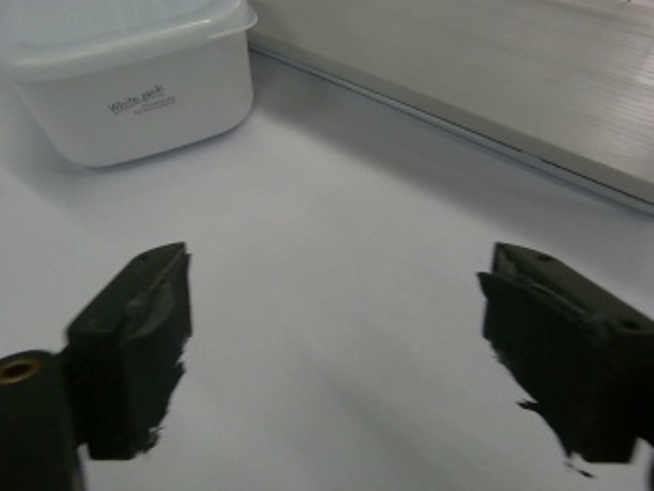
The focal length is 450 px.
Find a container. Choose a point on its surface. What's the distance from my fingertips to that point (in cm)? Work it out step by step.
Where the fingertips would meet: at (334, 271), depth ≈ 11.2 cm
Container: at (121, 78), depth ≈ 19.0 cm
Ahead = object depth - fingertip depth = 19.0 - 11.2 = 7.8 cm
Right of the fingertips ≈ -8.5 cm
Down from the fingertips ≈ -7.8 cm
Distance = sqrt(ahead^2 + right^2 + down^2) = sqrt(7.8^2 + (-8.5)^2 + (-7.8)^2) = 13.9 cm
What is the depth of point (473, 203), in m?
0.202
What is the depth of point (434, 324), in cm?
16.8
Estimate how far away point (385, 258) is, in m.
0.187
